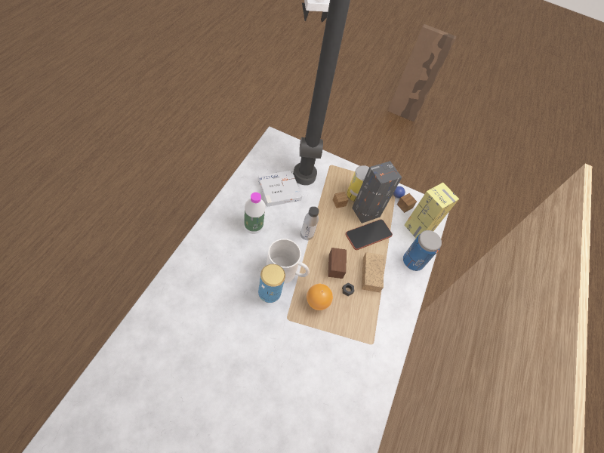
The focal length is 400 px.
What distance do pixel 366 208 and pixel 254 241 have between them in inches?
14.59

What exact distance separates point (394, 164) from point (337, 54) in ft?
5.723

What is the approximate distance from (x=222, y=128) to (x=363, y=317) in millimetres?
1885

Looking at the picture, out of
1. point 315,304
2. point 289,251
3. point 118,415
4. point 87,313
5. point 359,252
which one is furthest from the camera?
point 87,313

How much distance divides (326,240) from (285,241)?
0.602ft

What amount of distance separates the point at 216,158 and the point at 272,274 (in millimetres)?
1622

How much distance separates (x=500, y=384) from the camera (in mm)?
1035

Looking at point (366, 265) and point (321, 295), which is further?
point (366, 265)

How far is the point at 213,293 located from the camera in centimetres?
113.6

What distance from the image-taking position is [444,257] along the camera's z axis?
2357mm

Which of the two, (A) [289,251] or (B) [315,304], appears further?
(A) [289,251]

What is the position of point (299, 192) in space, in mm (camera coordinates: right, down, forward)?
(-9, -112, 1344)

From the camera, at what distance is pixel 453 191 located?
8.699ft

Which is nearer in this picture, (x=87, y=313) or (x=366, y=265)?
(x=366, y=265)

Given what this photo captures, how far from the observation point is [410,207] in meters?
1.379

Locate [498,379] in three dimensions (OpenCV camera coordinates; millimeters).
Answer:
(516, 401, 1054)

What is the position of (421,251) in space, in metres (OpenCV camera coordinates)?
(0.351, 0.074, 1.178)

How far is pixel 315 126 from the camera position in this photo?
3.946 ft

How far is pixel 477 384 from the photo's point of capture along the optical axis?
1.153m

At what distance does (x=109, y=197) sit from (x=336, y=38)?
173.2 centimetres

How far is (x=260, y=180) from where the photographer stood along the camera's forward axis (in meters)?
1.349

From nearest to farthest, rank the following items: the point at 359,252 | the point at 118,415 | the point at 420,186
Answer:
1. the point at 118,415
2. the point at 359,252
3. the point at 420,186

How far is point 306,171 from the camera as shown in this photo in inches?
53.32
